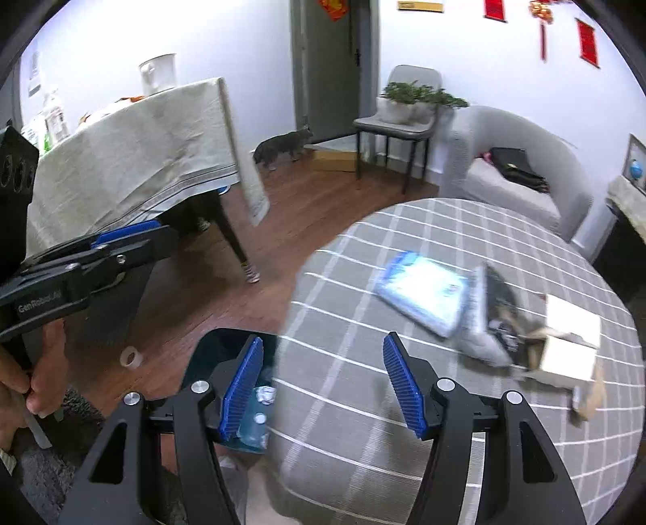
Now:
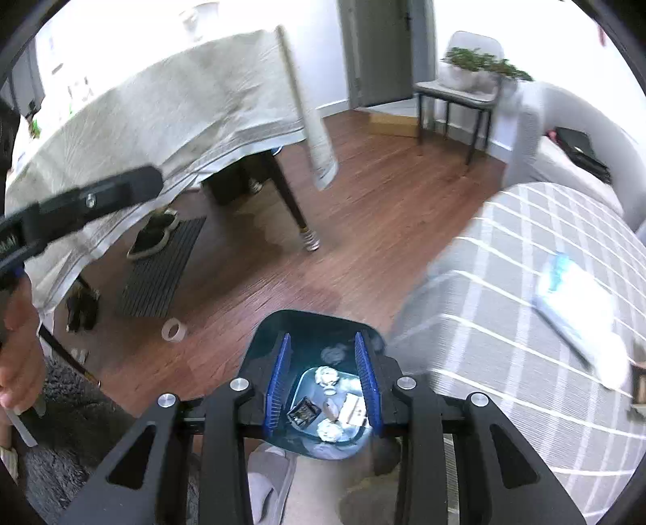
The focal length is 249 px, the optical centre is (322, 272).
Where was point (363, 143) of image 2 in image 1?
[306, 180]
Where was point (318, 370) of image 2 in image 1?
[259, 389]
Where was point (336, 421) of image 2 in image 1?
hidden
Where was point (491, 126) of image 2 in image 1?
[428, 154]
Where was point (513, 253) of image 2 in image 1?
[367, 257]
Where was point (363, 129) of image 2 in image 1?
[307, 167]
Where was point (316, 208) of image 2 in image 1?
[258, 243]
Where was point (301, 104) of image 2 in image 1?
[235, 150]
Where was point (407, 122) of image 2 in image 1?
[349, 157]
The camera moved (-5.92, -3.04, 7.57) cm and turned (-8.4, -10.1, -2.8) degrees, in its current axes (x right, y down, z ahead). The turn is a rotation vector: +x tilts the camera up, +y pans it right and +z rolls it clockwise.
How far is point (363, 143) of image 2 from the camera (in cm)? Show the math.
In image 1: (306, 180)
Lens distortion: too large to triangulate
Depth by eye ≈ 139.4 cm
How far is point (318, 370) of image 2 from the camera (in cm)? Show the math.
In image 1: (259, 389)
Lens distortion: too large to triangulate
Depth by eye ≈ 58.7 cm
